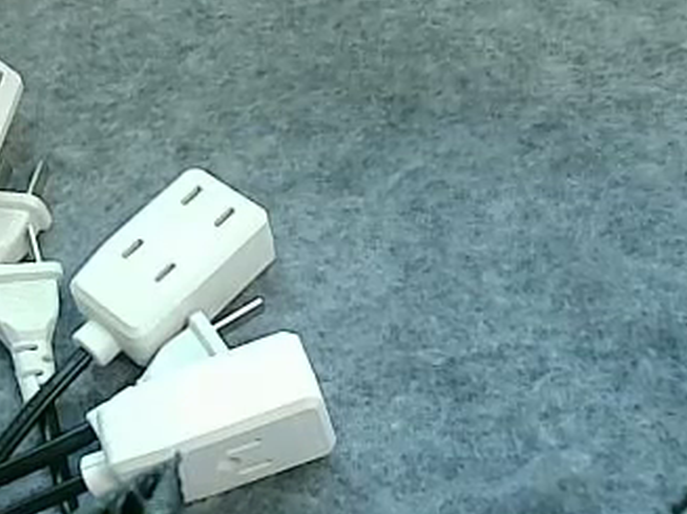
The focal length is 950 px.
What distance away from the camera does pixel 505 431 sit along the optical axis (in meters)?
0.246

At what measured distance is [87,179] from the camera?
11.85 inches

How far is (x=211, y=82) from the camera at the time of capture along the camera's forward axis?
0.328 meters

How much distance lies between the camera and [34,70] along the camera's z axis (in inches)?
13.32

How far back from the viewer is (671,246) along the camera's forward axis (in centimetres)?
28.3

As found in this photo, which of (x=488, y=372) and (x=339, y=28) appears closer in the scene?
(x=488, y=372)

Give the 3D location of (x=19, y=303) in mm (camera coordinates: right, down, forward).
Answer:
(-91, 13, 260)

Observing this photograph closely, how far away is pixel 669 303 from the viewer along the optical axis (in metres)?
0.269

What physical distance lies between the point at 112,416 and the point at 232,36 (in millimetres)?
175

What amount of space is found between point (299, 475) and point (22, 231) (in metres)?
0.115

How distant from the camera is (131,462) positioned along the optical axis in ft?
0.677

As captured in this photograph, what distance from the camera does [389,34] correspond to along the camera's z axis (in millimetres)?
347

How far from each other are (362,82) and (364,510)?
0.515 ft

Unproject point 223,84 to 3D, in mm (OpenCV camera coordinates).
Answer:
(-41, -59, 327)

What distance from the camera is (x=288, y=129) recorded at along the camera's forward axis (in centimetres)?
31.7

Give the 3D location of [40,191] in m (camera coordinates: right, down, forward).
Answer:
(-0.097, -0.021, 0.298)

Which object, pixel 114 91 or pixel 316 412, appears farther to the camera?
pixel 114 91

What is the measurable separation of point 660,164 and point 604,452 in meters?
0.104

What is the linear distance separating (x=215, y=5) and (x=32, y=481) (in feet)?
0.638

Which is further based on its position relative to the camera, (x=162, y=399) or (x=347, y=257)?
(x=347, y=257)
